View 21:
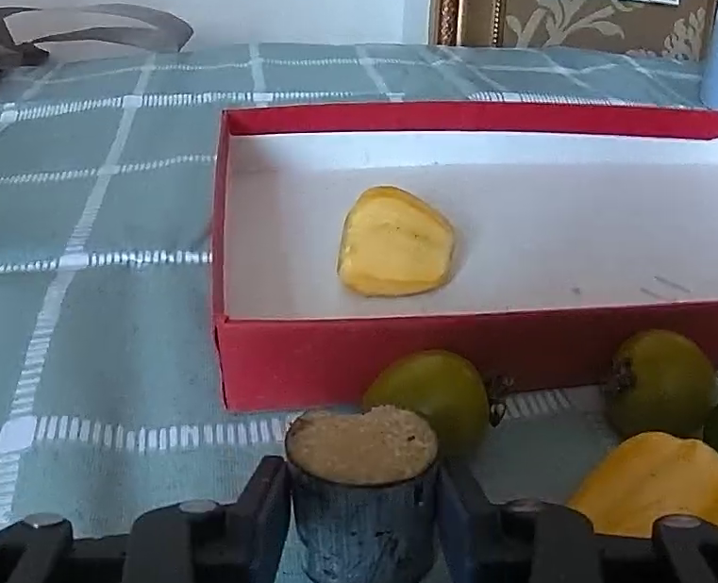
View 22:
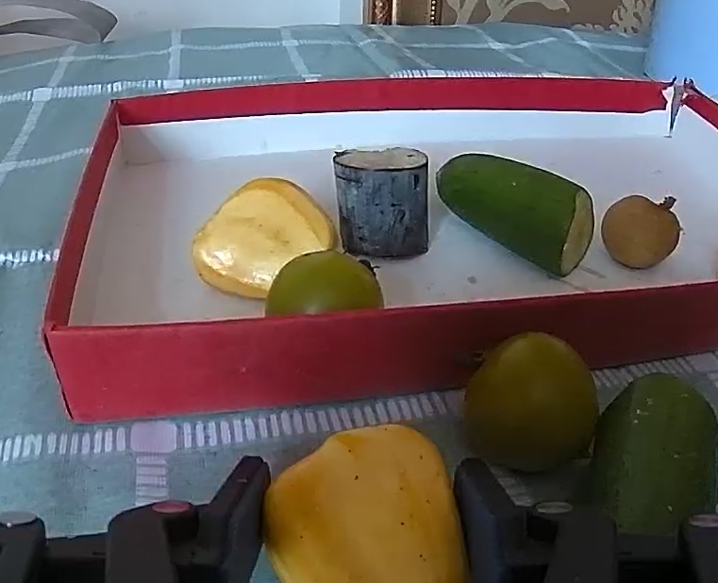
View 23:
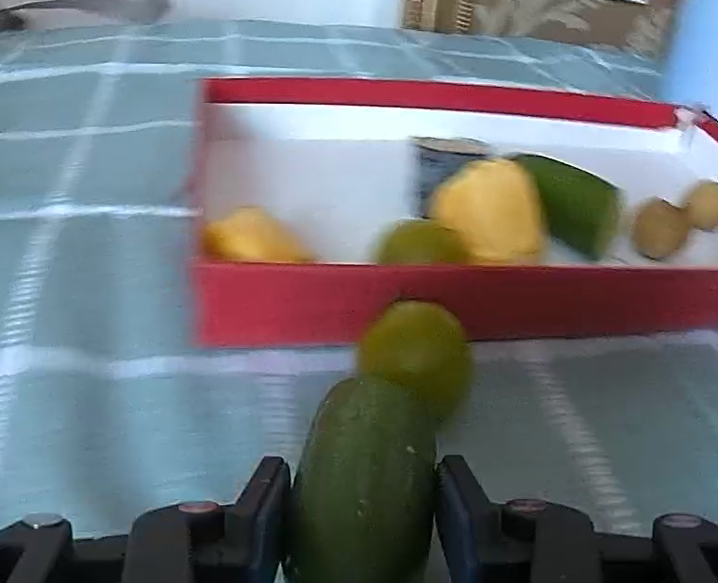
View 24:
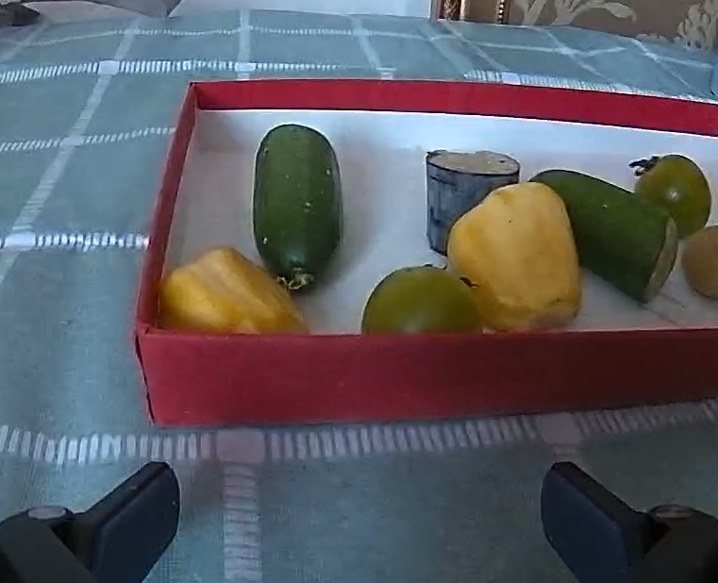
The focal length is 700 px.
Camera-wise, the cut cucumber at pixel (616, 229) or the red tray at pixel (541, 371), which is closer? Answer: The red tray.
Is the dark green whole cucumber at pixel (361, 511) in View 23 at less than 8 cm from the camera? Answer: no
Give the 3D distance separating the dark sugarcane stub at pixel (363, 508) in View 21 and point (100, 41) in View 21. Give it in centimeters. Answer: 56.6 cm
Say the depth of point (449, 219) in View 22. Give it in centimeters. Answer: Roughly 29.5 cm.
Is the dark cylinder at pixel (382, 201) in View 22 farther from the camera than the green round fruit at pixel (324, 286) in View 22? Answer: yes
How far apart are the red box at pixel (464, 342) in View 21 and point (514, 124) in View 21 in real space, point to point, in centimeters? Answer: My estimate is 20.8 cm.
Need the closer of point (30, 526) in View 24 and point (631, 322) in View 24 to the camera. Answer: That would be point (30, 526) in View 24.
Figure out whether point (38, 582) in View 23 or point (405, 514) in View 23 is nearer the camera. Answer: The closer one is point (38, 582) in View 23.
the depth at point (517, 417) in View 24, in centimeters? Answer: About 20.2 cm from the camera.
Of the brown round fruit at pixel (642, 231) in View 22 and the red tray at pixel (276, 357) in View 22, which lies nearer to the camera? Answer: The red tray, by the look of it.
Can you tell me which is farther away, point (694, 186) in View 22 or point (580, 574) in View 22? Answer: Point (694, 186) in View 22 is further.
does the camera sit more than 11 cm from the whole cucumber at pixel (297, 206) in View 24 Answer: yes
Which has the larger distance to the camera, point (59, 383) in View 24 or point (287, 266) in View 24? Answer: Point (287, 266) in View 24 is the more distant one.
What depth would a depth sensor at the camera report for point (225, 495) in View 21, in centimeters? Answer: The camera is 18.5 cm from point (225, 495) in View 21.
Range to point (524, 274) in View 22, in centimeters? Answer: 26.4 cm or so.
